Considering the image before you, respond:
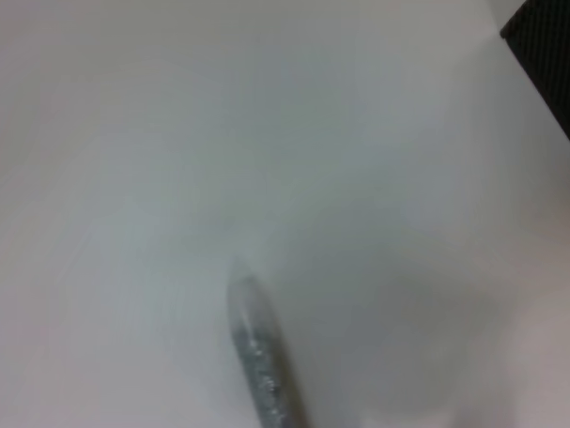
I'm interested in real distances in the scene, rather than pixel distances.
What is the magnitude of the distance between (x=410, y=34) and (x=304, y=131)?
5.0 centimetres

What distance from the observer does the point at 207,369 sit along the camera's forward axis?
19.1 centimetres

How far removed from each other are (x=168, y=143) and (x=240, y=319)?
6.6 cm

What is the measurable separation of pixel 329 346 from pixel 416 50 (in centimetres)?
10.6

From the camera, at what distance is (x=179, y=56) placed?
0.657 feet

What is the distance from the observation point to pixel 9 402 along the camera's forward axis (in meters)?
0.19

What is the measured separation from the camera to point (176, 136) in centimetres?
19.8

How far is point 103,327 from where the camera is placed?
193mm

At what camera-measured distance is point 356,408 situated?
0.617 feet

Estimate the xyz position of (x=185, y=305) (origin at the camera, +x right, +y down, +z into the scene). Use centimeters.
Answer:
(-3.4, 3.1, 19.3)

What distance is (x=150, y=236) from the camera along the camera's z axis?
0.640ft

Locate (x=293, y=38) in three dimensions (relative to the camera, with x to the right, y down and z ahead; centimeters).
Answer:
(0.3, -6.2, 20.0)

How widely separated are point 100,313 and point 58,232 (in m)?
0.03

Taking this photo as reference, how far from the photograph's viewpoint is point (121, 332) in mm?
193

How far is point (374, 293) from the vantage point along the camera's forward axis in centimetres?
19.1

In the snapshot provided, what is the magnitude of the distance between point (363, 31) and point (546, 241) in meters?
0.10

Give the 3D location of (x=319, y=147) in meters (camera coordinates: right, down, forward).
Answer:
(0.012, -0.023, 0.196)

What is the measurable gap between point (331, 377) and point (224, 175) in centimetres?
7.7
